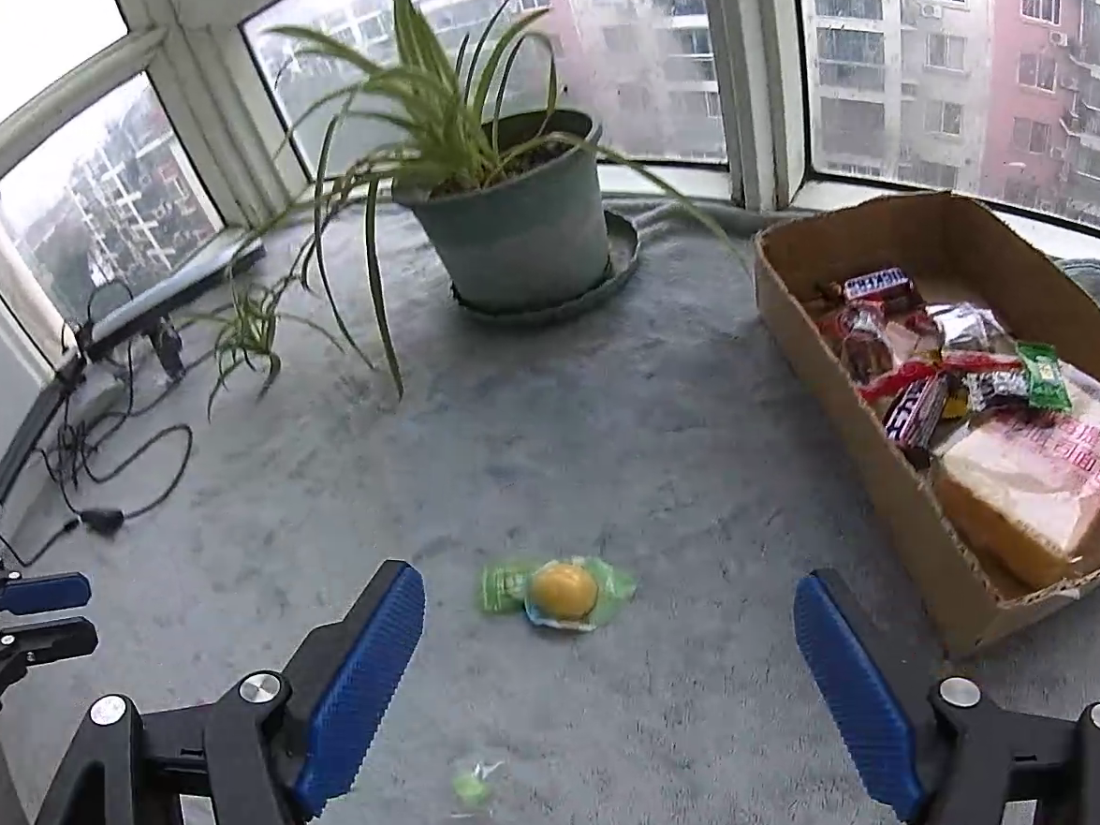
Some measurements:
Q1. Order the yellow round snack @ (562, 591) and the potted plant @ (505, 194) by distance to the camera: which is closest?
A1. The yellow round snack

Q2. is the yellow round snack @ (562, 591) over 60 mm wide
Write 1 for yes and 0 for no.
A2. 0

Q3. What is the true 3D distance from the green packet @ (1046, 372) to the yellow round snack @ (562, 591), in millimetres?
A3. Approximately 262 mm

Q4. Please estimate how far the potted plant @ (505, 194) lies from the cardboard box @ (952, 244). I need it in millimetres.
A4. Approximately 308 mm

